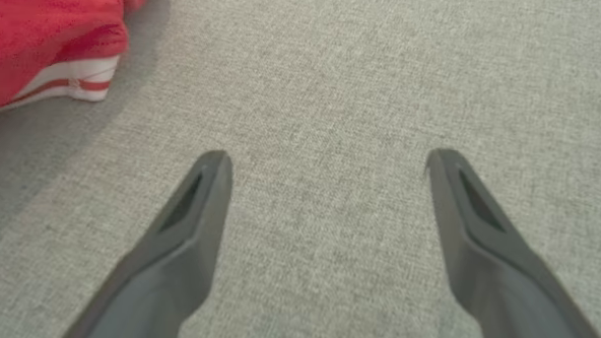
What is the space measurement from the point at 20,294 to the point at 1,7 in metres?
0.085

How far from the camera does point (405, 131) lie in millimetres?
165

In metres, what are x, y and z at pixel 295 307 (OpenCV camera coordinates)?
(-0.001, 0.035, 0.133)

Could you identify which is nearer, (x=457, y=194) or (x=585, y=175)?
(x=457, y=194)

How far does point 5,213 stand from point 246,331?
0.089 m

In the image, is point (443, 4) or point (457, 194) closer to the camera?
point (457, 194)

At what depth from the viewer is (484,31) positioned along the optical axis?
198 millimetres

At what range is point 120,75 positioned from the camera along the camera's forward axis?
199 millimetres

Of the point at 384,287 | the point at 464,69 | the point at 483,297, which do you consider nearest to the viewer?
the point at 483,297

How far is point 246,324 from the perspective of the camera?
0.132 metres

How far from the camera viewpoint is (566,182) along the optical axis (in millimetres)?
146

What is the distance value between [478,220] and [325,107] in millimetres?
101

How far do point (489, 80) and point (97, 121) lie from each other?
14.2cm

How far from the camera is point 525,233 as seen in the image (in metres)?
0.137

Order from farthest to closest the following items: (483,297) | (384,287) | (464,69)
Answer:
(464,69) → (384,287) → (483,297)

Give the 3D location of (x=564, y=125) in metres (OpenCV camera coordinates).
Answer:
(0.086, -0.014, 0.160)

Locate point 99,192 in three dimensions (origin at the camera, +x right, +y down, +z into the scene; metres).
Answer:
(-0.063, 0.007, 0.163)

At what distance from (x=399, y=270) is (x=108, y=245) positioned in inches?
3.30

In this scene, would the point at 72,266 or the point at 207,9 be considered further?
the point at 207,9

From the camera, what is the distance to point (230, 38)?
210 millimetres

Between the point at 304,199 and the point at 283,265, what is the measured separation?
0.022 metres

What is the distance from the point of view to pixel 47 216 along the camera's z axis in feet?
0.524

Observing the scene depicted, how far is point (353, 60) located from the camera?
19.3 cm
